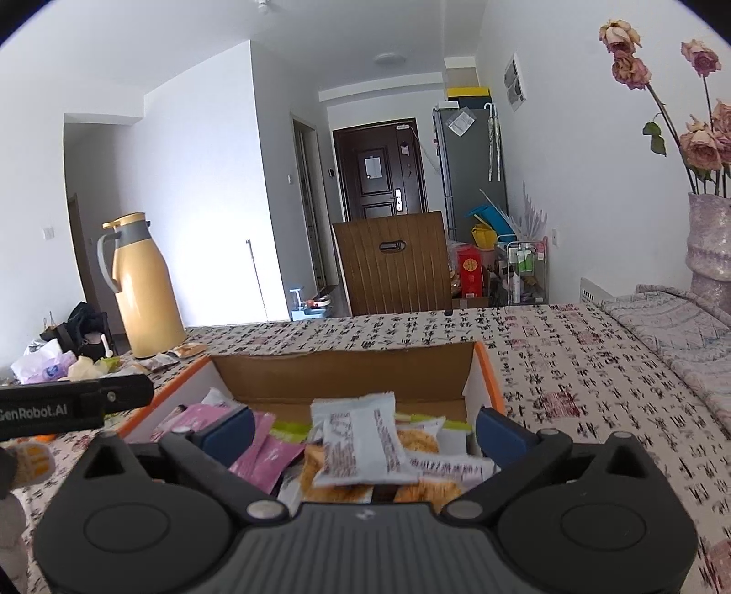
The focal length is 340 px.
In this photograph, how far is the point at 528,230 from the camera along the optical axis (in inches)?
81.78

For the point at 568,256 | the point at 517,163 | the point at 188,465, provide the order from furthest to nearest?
the point at 517,163 → the point at 568,256 → the point at 188,465

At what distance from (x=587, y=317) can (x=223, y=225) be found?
2.881 meters

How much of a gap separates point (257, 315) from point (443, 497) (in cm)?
298.3

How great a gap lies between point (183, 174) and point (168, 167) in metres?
0.221

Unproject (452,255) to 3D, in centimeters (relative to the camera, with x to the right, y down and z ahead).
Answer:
(49.0, -42.8, 187.8)

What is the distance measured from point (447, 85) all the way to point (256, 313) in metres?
3.363

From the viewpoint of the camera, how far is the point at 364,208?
4.577 m

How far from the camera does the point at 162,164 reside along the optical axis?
8.372 ft

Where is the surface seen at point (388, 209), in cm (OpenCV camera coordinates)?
(29.6, -168.9, 453.5)

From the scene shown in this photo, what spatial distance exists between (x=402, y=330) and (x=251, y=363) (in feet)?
0.902

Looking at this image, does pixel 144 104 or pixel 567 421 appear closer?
pixel 567 421

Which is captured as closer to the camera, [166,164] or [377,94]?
[166,164]

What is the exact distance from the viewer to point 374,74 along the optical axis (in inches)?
133.39

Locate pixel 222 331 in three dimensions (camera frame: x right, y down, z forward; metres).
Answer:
(-0.326, 0.003, 0.724)

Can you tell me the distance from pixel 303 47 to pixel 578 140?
280.8 centimetres

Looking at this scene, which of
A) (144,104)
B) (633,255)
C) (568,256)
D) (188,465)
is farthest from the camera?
(144,104)

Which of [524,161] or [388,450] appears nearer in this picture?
[388,450]

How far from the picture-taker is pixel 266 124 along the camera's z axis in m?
2.477

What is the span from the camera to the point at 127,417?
400 millimetres

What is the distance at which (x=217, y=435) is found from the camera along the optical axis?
9.6 cm

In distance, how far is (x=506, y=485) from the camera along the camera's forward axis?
6.2 cm

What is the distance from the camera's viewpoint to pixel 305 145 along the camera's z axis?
3621 mm
